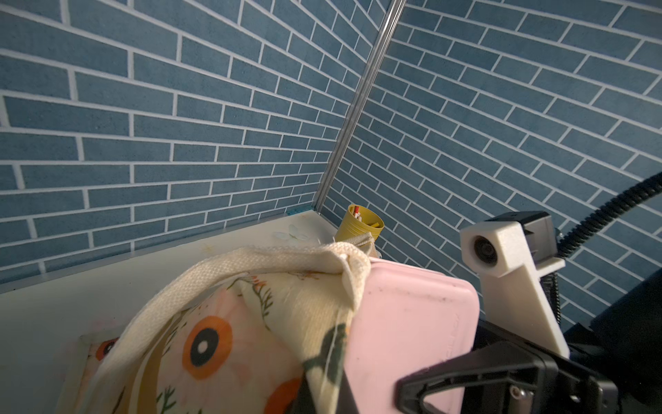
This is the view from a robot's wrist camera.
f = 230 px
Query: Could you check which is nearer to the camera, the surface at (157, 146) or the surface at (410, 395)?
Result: The surface at (410, 395).
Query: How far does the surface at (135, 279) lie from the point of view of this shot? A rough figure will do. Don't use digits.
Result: Forty-two centimetres.
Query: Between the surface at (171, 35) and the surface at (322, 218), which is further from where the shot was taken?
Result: The surface at (322, 218).
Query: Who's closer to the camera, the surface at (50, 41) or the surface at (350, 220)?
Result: The surface at (50, 41).
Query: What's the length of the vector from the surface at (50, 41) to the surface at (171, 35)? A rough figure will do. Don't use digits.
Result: Thirteen centimetres.
